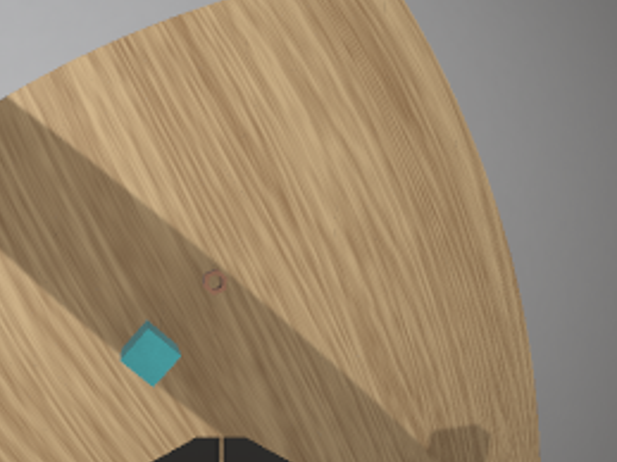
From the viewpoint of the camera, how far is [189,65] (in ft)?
0.920

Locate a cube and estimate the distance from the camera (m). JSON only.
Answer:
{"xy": [151, 353], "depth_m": 0.239}

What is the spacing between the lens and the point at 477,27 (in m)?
1.494

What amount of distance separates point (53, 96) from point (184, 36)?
10.8 cm

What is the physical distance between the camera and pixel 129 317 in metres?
0.260

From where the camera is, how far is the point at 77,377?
0.796 ft

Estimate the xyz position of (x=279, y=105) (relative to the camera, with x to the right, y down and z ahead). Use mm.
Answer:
(-20, -98, 309)

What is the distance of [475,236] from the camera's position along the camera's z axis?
39.1cm

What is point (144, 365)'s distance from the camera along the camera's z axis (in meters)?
0.237

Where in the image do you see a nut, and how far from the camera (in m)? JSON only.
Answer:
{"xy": [220, 286], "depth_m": 0.282}

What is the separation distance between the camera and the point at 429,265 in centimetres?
36.6

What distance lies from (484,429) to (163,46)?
50.2 cm

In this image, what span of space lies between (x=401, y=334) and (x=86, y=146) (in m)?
0.300

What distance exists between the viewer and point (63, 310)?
0.790ft

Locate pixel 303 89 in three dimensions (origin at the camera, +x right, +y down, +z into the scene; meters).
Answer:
(-0.001, -0.114, 0.317)
